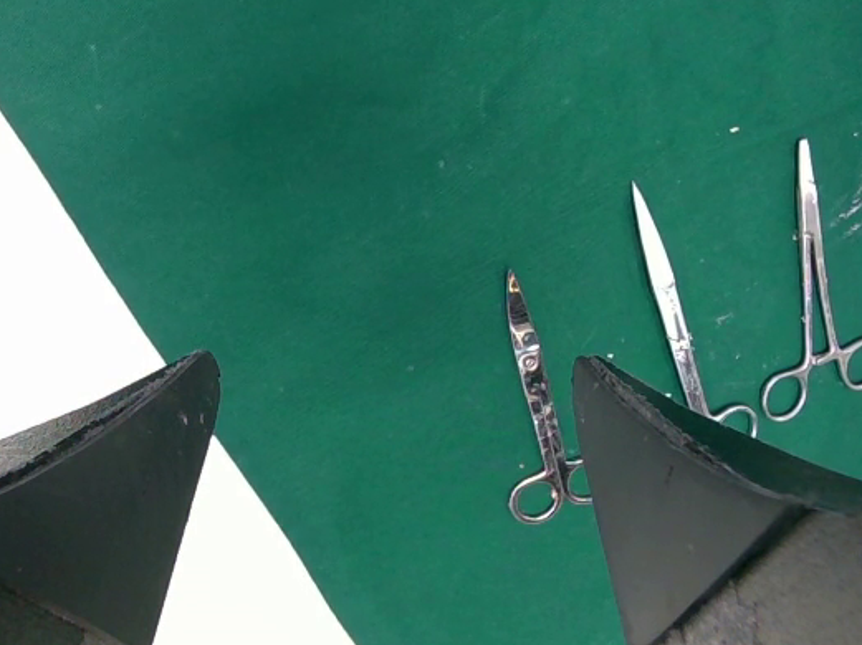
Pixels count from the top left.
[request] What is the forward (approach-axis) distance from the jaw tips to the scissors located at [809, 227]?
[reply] 12.4cm
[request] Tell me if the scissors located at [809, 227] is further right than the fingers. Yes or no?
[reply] yes
